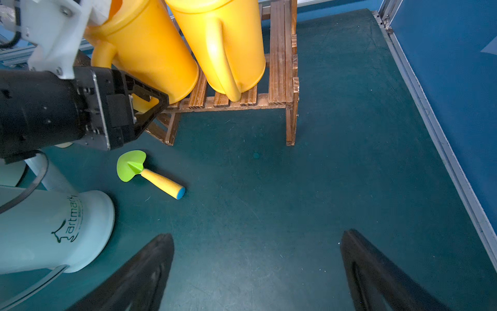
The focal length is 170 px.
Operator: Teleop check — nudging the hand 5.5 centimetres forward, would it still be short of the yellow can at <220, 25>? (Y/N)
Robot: Y
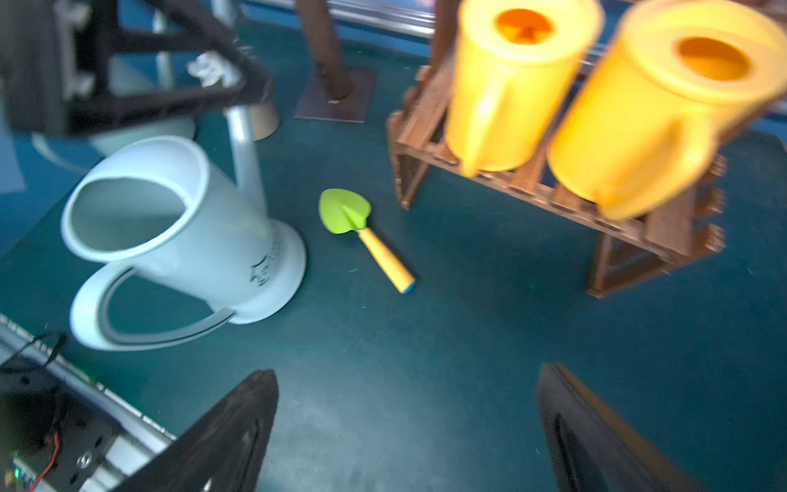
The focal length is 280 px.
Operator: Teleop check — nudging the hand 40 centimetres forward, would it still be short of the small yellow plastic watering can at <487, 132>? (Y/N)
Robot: N
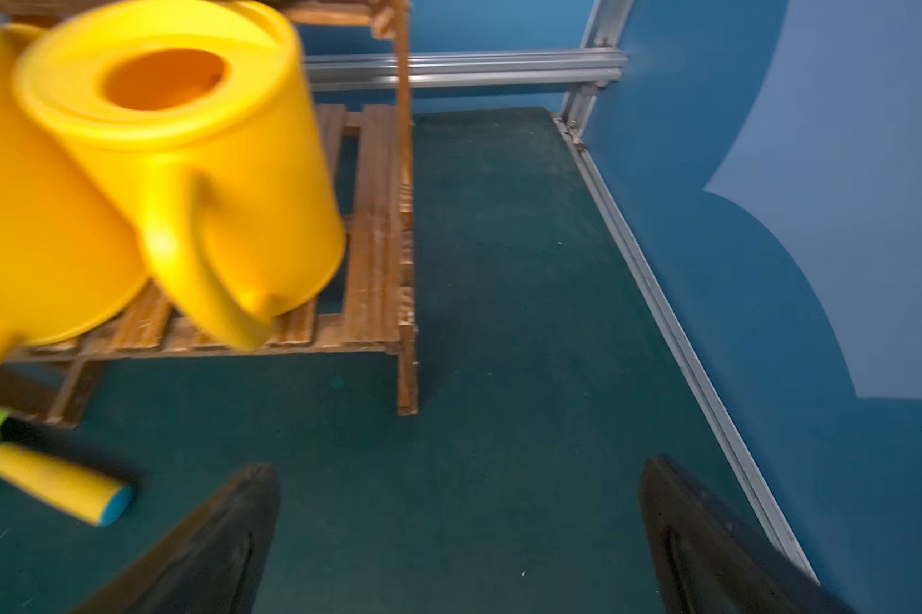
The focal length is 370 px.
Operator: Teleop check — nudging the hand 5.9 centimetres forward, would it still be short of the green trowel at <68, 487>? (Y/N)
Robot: Y
